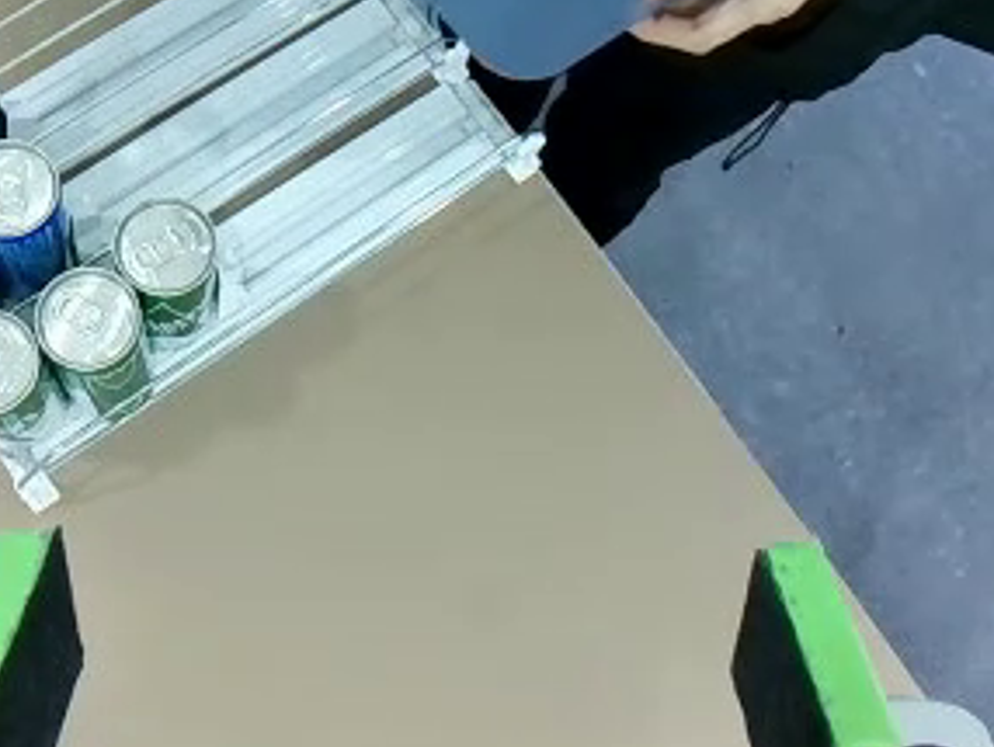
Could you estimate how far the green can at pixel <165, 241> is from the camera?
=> It's about 61.4 centimeters away.
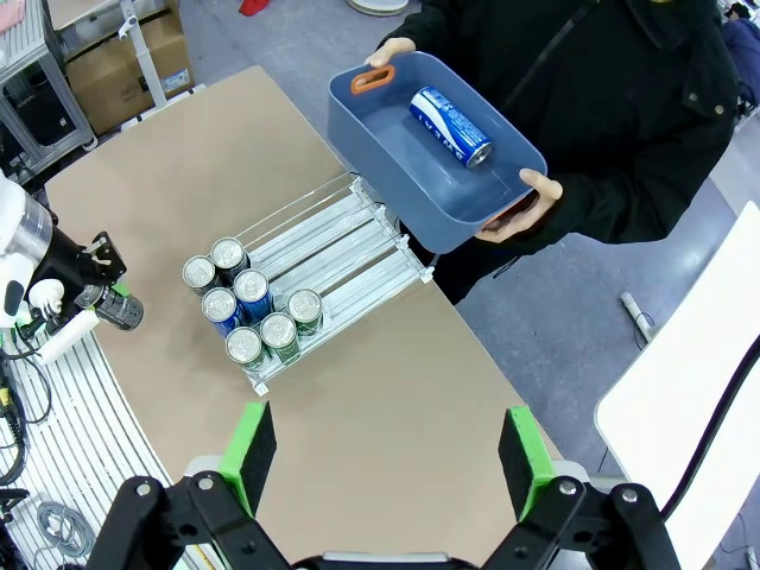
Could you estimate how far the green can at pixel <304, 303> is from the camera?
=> It's about 61.4 centimeters away.
